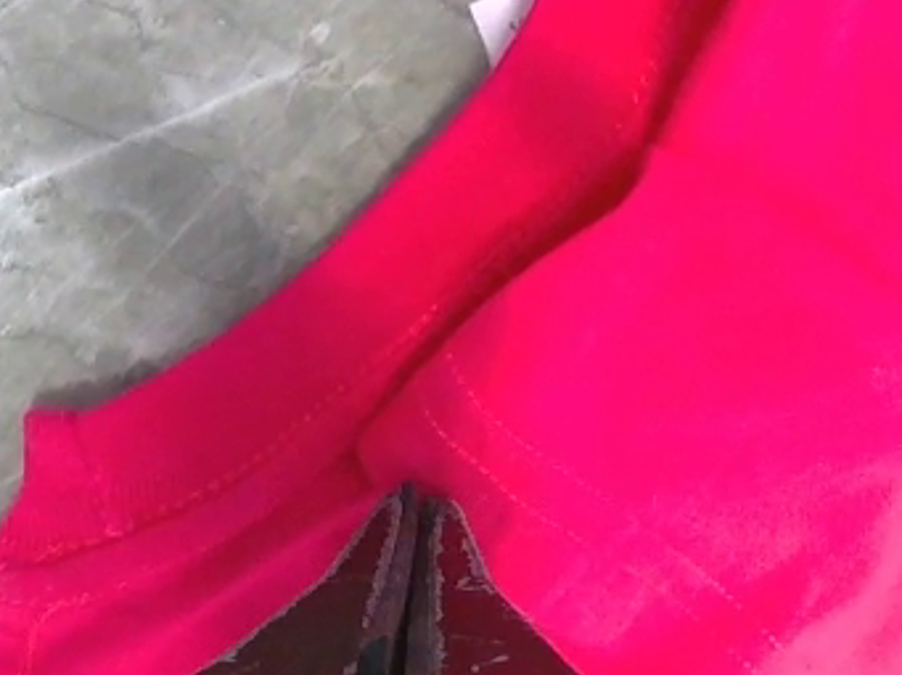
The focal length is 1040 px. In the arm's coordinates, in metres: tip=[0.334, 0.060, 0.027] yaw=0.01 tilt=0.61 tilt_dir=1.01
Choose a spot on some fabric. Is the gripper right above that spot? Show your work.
Fabric: pixel (834, 316)
Where the gripper would land: (402, 488)
Error right in the image ≈ 0.070 m
Error up in the image ≈ 0.023 m
Image right, in the arm's axes = (cos(yaw), sin(yaw)) = (cos(0.01), sin(0.01)) = (1.000, 0.010)
Image up, in the arm's axes = (-sin(yaw), cos(yaw)) = (-0.010, 1.000)
Move = error right × image right + error up × image up = 0.070 × (1.000, 0.010) + 0.023 × (-0.010, 1.000) = (0.070, 0.024) m
Goal = tip + move = (0.334, 0.060) + (0.070, 0.024) = (0.404, 0.084) m
Distance to move = √(0.070² + 0.024²) = 0.074 m
Lined up (within 0.02 m)? 0.074 ≥ 0.02, so no
